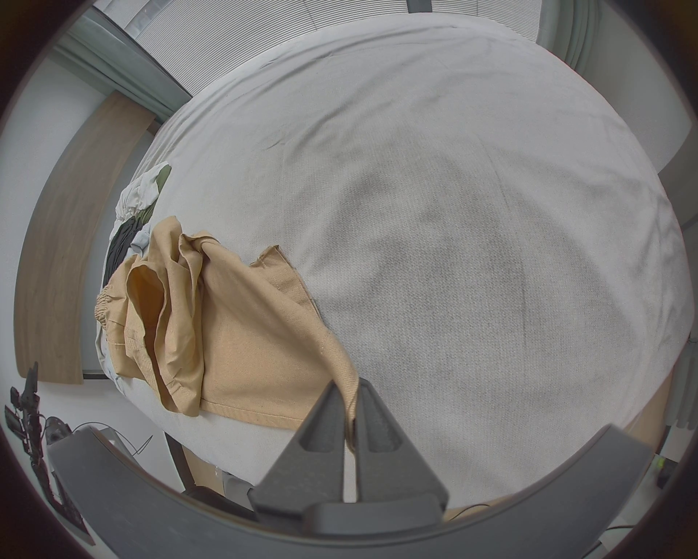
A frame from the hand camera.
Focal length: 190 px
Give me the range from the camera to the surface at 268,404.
15 centimetres
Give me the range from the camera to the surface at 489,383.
11 centimetres
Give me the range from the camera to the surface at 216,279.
16 centimetres
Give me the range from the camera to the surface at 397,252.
15 centimetres
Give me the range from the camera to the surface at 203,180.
26 centimetres
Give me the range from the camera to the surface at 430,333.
13 centimetres
